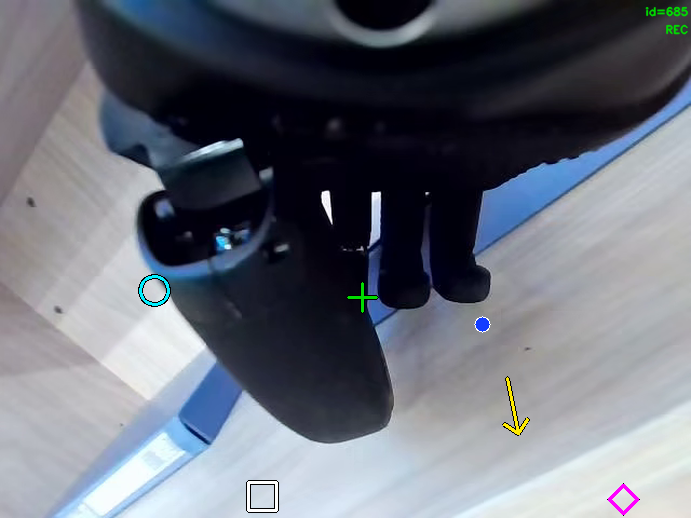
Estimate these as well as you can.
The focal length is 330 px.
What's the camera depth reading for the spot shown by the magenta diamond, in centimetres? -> 6.1 centimeters.
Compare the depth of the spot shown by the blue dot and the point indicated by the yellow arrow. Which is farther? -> The spot shown by the blue dot.
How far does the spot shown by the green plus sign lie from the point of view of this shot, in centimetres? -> 7.9 centimeters.
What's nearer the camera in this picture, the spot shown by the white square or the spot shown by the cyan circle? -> The spot shown by the white square.
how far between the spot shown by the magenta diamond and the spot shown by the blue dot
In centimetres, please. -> 7.3 centimeters.
